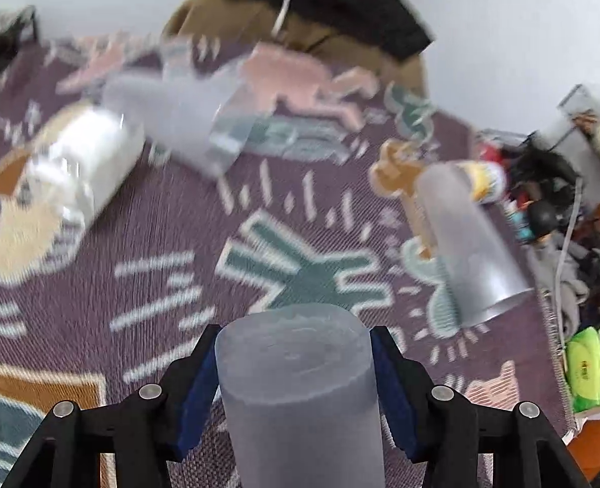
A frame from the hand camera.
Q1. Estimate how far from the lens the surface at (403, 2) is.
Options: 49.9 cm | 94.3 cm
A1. 49.9 cm

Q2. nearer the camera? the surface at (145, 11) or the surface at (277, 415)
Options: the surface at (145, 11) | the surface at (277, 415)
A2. the surface at (277, 415)

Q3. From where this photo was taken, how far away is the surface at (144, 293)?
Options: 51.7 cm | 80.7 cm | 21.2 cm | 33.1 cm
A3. 21.2 cm

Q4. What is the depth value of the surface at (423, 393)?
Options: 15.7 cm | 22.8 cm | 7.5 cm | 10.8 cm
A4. 7.5 cm

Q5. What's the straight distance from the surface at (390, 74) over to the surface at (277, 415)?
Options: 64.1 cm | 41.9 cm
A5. 64.1 cm

